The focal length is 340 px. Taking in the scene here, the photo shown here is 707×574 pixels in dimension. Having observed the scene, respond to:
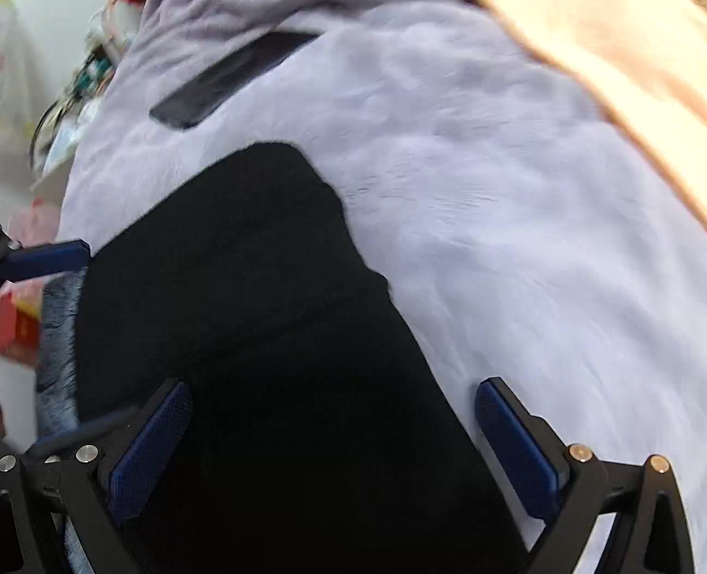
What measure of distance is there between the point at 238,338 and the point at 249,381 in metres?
0.017

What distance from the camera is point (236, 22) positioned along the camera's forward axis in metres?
0.228

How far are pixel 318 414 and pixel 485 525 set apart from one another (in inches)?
2.82

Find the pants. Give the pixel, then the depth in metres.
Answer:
[259,327], 0.120 metres

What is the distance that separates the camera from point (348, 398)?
108mm

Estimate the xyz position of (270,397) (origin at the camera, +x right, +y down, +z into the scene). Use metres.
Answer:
(-0.028, 0.038, 0.109)

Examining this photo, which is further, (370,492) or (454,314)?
(454,314)

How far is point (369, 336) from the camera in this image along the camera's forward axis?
4.65 inches

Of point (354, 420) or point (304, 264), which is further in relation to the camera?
point (304, 264)

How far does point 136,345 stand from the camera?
120mm

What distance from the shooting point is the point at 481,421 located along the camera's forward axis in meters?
0.103

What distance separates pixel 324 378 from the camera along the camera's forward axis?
0.112 m

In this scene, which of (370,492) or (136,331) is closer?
(370,492)

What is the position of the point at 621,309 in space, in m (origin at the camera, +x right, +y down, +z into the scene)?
(0.117, 0.010, 0.112)

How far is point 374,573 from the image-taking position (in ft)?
0.262

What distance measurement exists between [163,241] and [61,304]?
0.078 m

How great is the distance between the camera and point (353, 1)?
0.732ft

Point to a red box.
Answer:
(17, 327)

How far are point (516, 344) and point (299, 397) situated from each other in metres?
0.081
